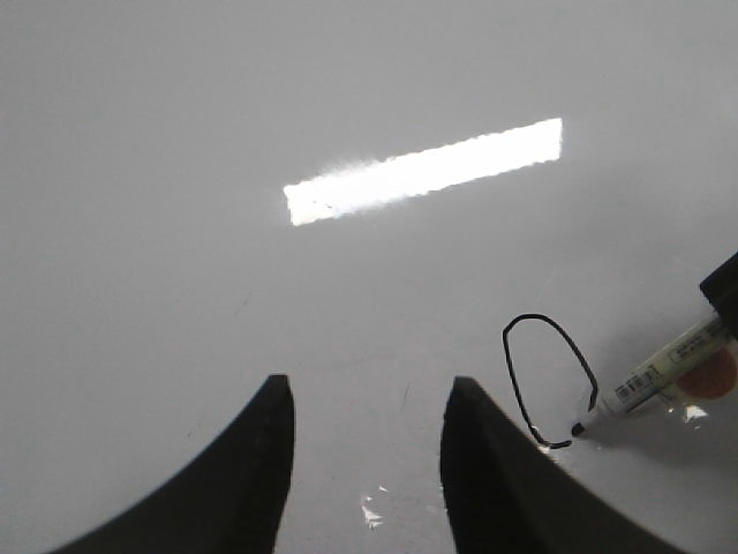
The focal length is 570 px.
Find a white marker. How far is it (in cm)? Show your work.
Location: (695, 345)
Endpoints: (639, 366), (656, 391)
Span in the image = √((656 − 639)² + (391 − 366)²) = 30 px
Physical span ≈ 1.4 cm
Depth = focal length × physical span / span in the image = 570 × 1.4 / 30 = 26.6 cm
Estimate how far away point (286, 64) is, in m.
0.39
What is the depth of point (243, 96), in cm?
37.5
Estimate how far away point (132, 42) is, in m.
0.39
